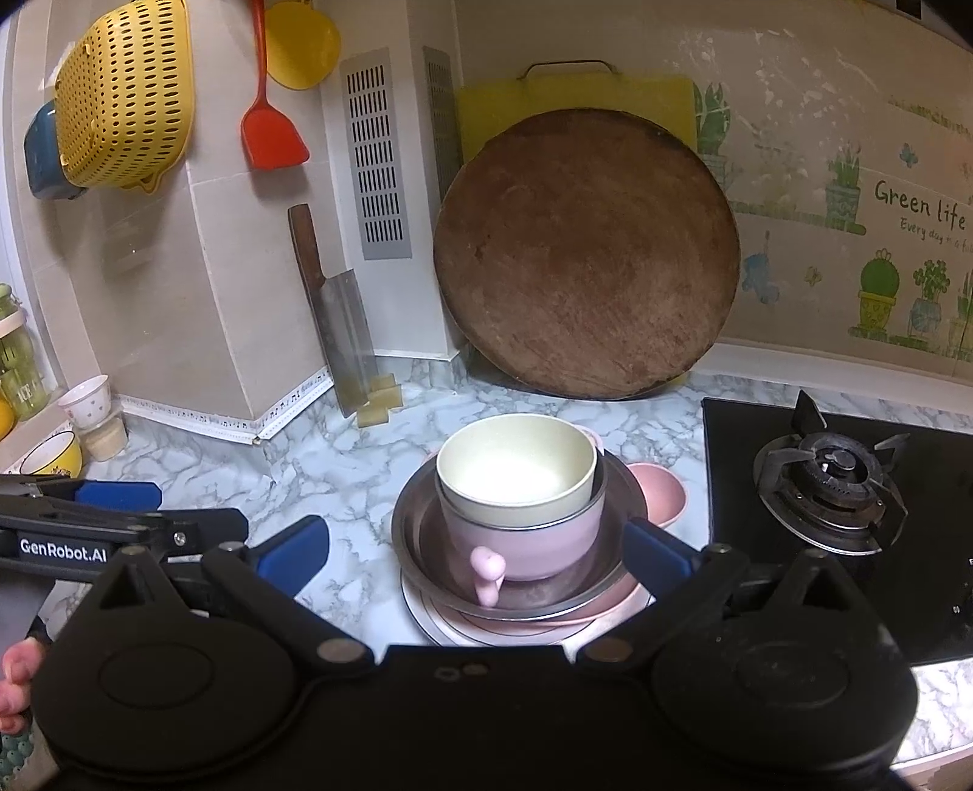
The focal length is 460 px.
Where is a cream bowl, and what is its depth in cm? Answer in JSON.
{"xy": [508, 471], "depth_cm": 35.0}
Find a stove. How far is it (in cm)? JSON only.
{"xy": [765, 493], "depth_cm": 39.0}
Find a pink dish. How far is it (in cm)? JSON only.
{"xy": [663, 490], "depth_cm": 36.3}
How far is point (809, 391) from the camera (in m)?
0.56
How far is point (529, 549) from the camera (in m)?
0.28
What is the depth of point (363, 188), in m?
0.55
